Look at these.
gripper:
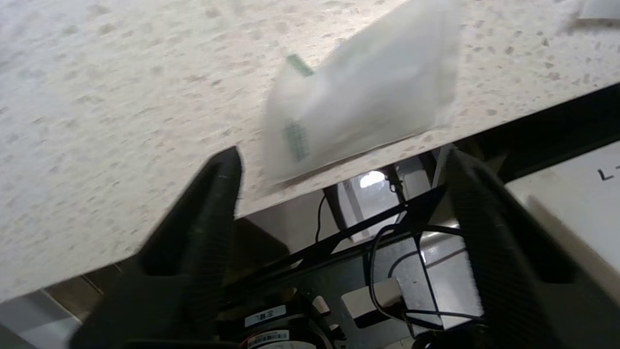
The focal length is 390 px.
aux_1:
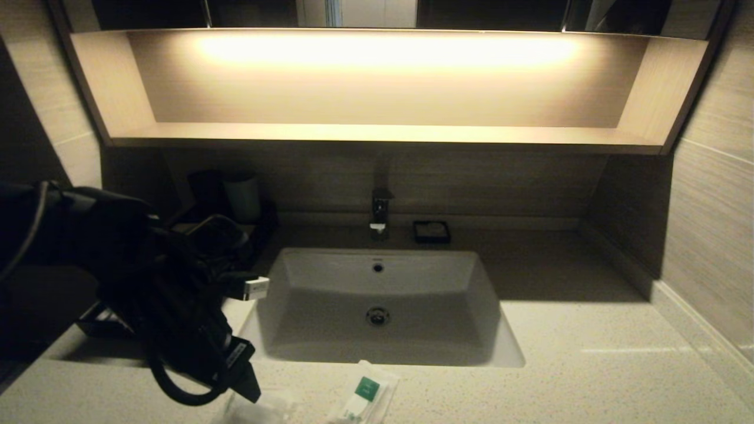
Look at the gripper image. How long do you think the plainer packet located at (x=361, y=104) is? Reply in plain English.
The estimated length of the plainer packet located at (x=361, y=104) is 0.095m.
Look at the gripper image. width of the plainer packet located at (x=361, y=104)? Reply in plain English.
To fit around the plainer packet located at (x=361, y=104), the fingers should spread 0.052m.
